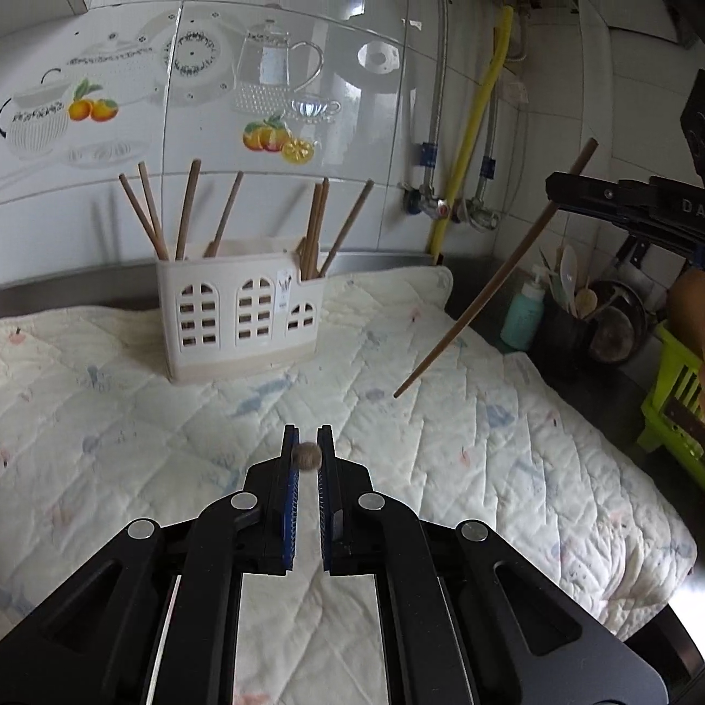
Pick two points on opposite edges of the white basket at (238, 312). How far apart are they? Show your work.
Actual size ≈ 15.7 cm
Edges: (235, 240), (253, 372)
Size in pixels = √((253 − 235)² + (372 − 240)²) = 133 px
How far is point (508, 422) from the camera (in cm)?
34.8
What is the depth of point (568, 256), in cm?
44.5
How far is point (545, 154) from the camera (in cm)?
45.7
